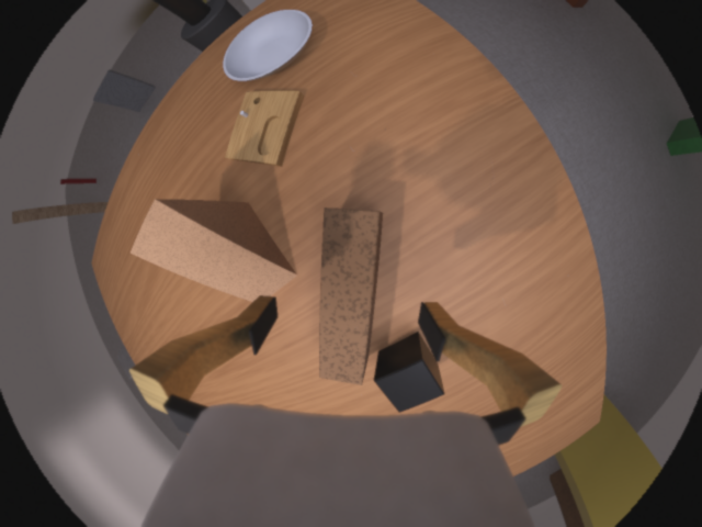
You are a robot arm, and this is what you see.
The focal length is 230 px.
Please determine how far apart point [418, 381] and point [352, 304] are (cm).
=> 7.9cm
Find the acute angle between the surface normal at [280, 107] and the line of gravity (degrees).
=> 0 degrees
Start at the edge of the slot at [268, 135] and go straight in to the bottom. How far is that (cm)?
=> 0.6cm
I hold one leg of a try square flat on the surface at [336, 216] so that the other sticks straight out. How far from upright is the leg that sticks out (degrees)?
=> 0 degrees
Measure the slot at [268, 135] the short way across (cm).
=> 1.7cm
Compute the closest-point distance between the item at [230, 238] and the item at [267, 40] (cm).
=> 11.9cm
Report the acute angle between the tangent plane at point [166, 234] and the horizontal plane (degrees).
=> 51 degrees
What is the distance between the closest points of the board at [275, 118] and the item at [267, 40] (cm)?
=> 1.2cm
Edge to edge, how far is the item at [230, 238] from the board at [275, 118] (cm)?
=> 3.9cm
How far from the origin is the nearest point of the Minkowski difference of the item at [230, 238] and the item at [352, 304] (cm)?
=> 3.6cm
